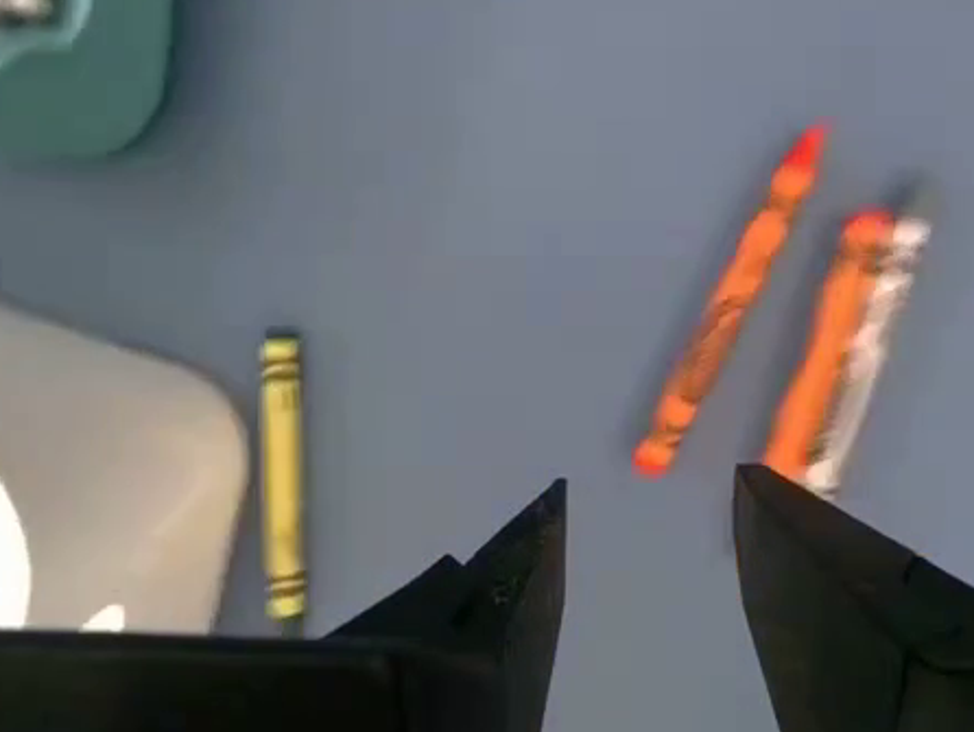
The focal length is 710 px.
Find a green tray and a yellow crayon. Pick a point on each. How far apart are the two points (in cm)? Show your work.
Green tray: at (60, 99), depth: about 14.8 cm
Yellow crayon: at (282, 409), depth: about 18.8 cm
Difference across the image: about 7.4 cm
Depth difference = 18.8 - 14.8 = 4.0 cm
Straight-line distance = sqrt(difference across the image^2 + depth difference^2) = sqrt(7.4^2 + 4.0^2) = 8.4 cm
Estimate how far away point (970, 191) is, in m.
0.17
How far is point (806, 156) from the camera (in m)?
0.17
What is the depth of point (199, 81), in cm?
18.1
